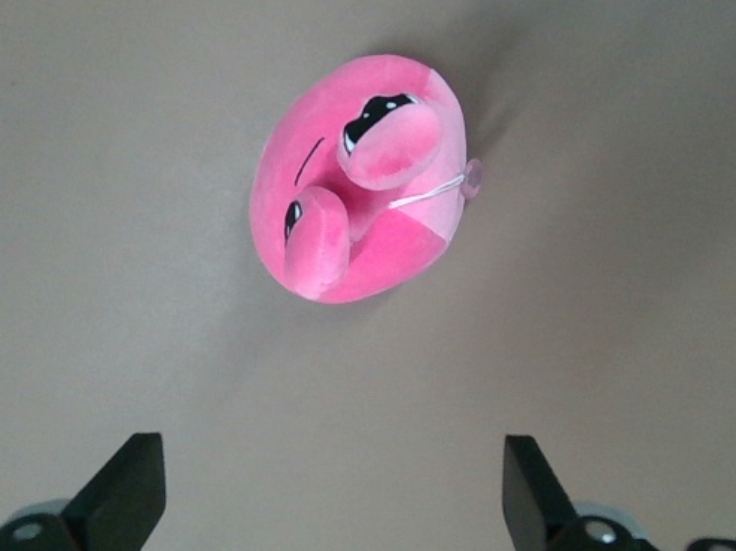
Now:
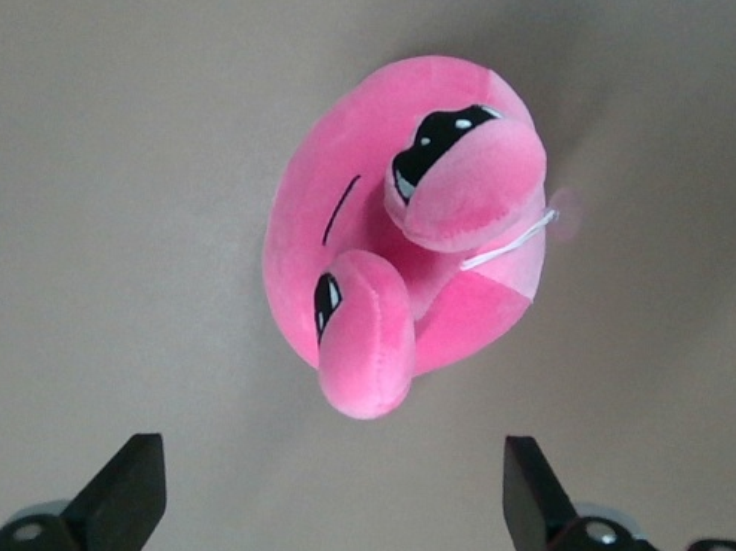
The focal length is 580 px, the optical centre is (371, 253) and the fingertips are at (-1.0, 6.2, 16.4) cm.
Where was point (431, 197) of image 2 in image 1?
[364, 151]
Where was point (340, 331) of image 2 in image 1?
[298, 233]
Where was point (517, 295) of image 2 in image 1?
[432, 233]
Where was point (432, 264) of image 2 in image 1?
[369, 202]
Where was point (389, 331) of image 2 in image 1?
[330, 234]
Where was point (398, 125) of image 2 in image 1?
[354, 104]
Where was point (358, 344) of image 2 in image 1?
[309, 241]
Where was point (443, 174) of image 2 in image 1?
[373, 136]
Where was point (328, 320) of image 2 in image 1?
[292, 228]
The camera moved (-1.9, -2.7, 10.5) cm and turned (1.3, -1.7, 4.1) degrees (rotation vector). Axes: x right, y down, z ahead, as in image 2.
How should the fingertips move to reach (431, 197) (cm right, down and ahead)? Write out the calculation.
In image 1: (364, 151)
Lens distortion: small
With the camera's turn undone = (364, 151) rotated by (-1.3, 1.7, -4.1) degrees = (374, 165)
Parallax in x = 374 - 431 = -57 px
Pixels from centre = 374 - 371 = 3 px
Depth = (focal length × move right - pixels from centre × move ahead) / parallax = (580 × (-1.9) - 3 × 10.5) / (-57) = (-1102 - 31.5) / (-57) = -1133.5 / (-57) = 19.9 cm
Right of the camera = (x - centre x) × depth / focal length = (431 - 371) × 19.9 / 580 = 2.1 cm
Down from the camera = (y - centre y) × depth / focal length = (197 - 253) × 19.9 / 580 = -1.9 cm
Offset = (right, down, depth) - fingertips = (2.1, -1.9, 19.9) - (-1.0, 6.2, 16.4) = (3.1, -8.1, 3.5) cm
Would the fingertips close on that exact spot? no
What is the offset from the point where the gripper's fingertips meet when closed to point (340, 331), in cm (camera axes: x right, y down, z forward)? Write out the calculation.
In image 1: (298, 233)
Lens distortion: small
With the camera's turn undone = (298, 233) rotated by (-1.3, 1.7, -4.1) degrees = (315, 251)
Parallax in y = 251 - 331 = -80 px
Pixels from centre = 251 - 253 = -2 px
Depth = (focal length × move down - pixels from centre × move ahead) / parallax = (580 × (-2.7) - (-2) × 10.5) / (-80) = (-1566 - (-21)) / (-80) = -1545 / (-80) = 19.3 cm
Right of the camera = (x - centre x) × depth / focal length = (340 - 371) × 19.3 / 580 = -1.0 cm
Down from the camera = (y - centre y) × depth / focal length = (331 - 253) × 19.3 / 580 = 2.6 cm
Offset = (right, down, depth) - fingertips = (-1.0, 2.6, 19.3) - (-1.0, 6.2, 16.4) = (0.0, -3.6, 2.9) cm
Would the fingertips close on that exact spot? no
